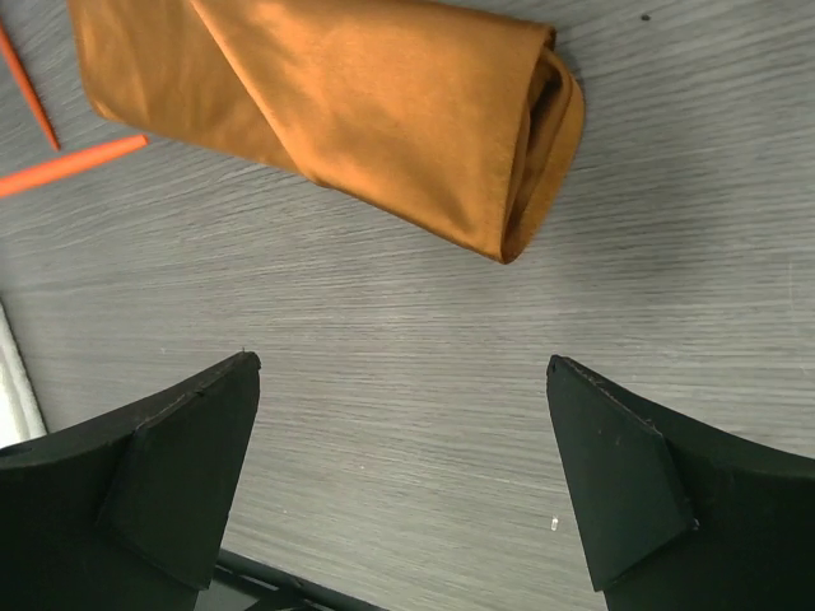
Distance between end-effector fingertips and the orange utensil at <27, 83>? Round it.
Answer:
About 14 inches.
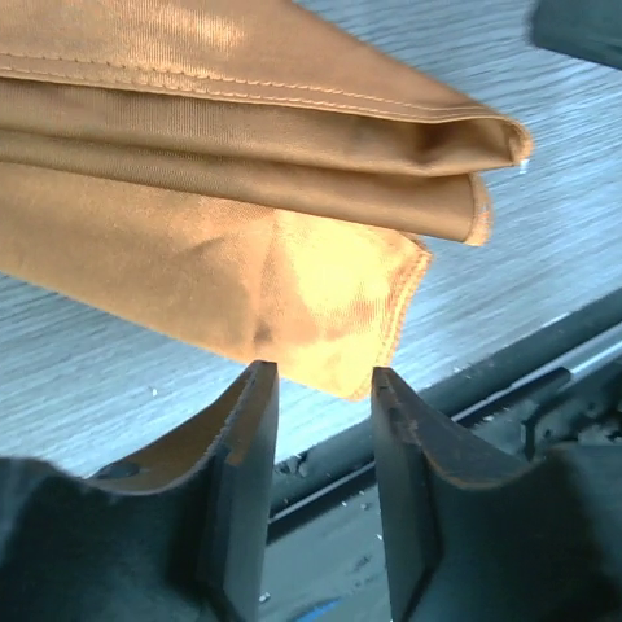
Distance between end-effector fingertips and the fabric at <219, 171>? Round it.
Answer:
About 3 inches.
